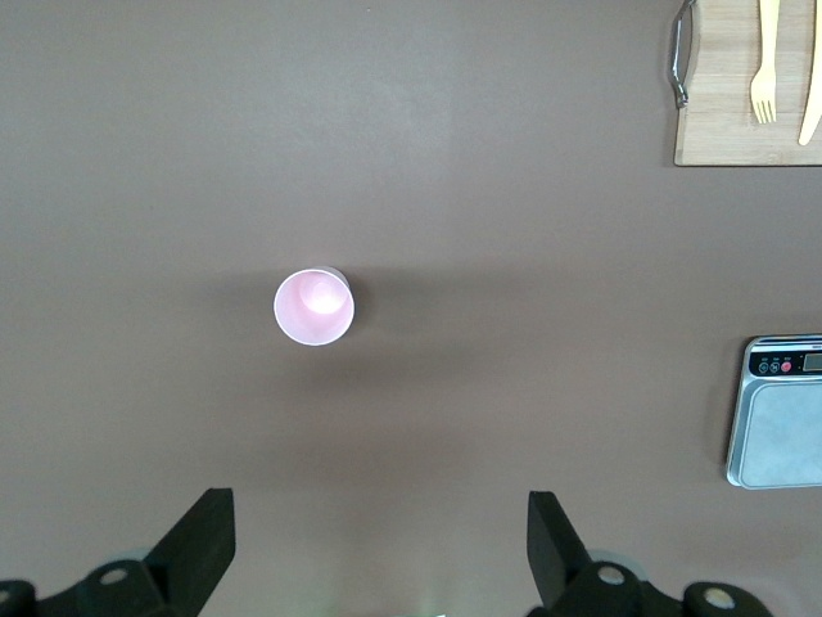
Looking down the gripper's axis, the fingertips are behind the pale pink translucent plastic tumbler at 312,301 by 398 mm.
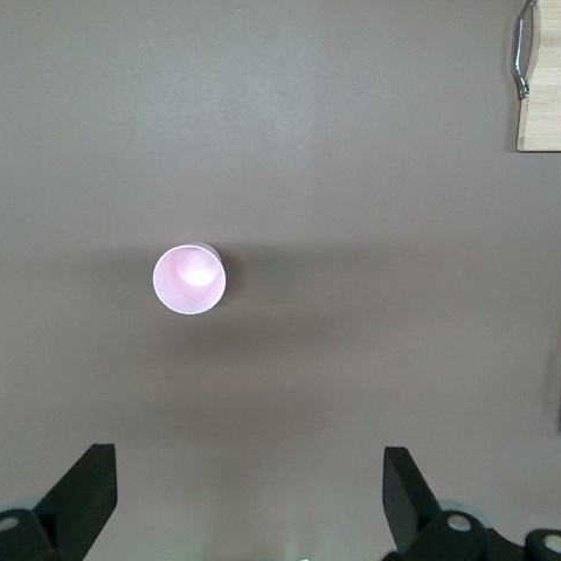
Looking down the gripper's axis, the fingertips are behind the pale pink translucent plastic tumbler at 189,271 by 398 mm.
